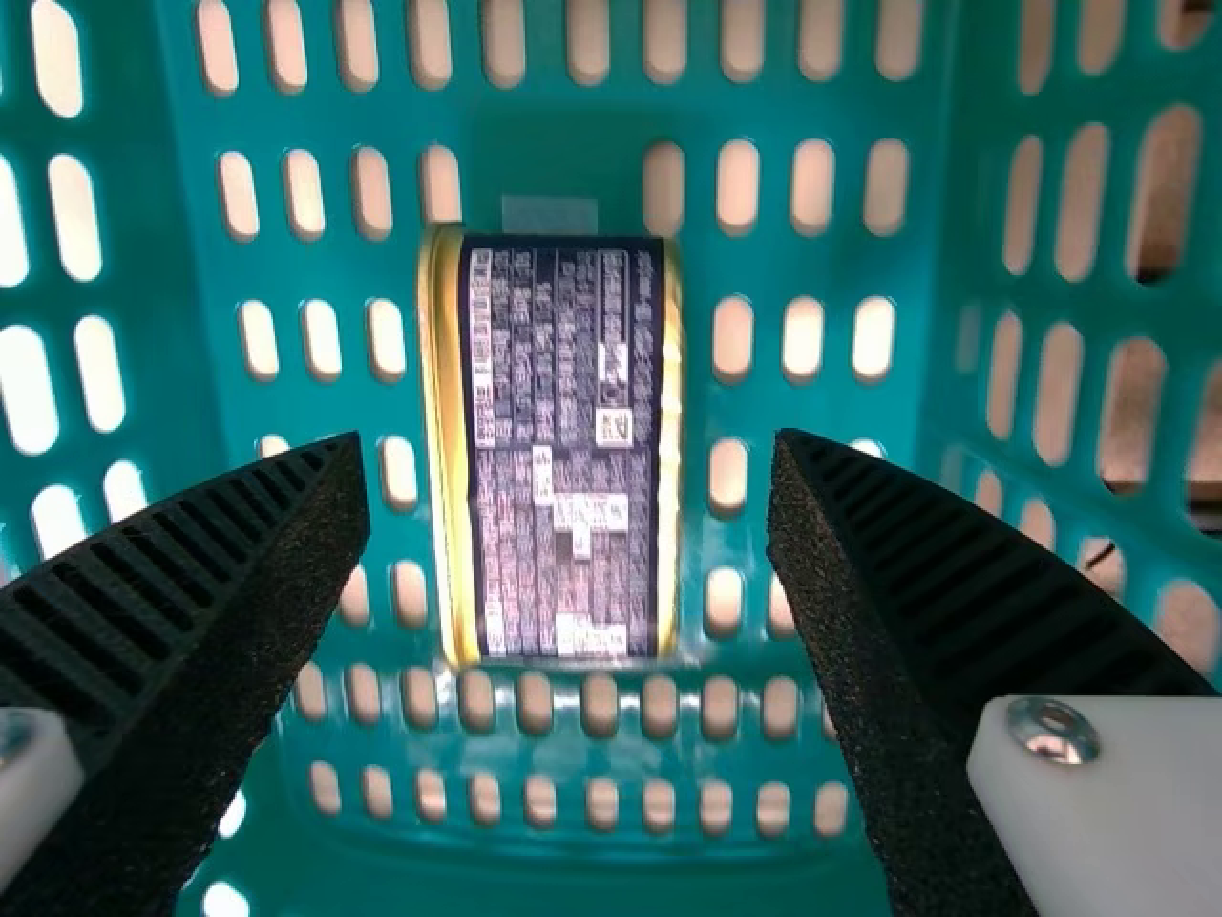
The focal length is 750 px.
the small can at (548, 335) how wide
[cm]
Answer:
I'd estimate 5.2 cm.
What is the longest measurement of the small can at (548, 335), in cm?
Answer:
It's 9.0 cm long.
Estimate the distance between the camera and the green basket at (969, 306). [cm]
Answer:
The depth is 17.6 cm.
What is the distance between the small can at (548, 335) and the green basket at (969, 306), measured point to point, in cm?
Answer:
Estimated: 10.2 cm.
